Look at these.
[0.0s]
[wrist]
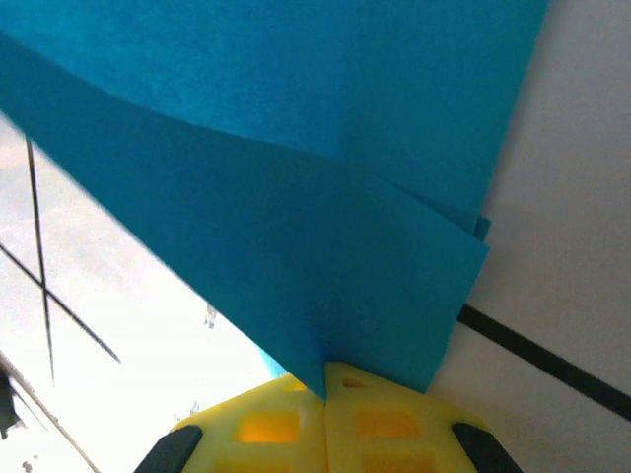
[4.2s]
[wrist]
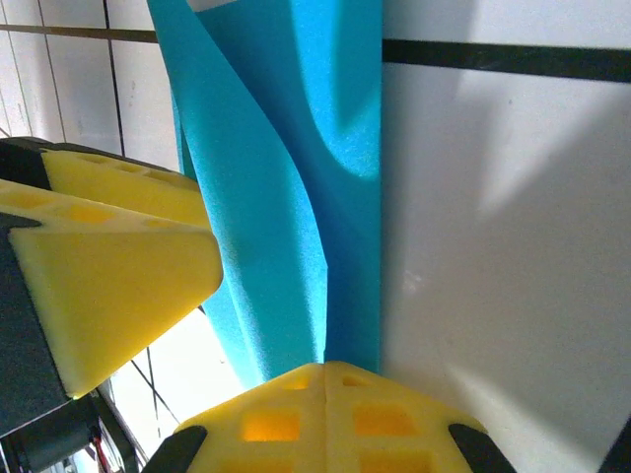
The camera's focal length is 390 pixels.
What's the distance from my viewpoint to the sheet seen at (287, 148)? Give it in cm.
9.3cm.
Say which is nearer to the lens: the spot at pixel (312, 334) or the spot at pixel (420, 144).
The spot at pixel (420, 144).
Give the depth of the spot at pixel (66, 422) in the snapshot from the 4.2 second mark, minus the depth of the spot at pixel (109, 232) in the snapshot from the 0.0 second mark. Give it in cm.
23.4cm.
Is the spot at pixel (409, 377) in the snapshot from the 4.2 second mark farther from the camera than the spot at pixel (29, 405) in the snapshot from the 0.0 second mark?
No.
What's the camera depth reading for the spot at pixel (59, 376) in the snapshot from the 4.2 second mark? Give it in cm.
7.4cm.
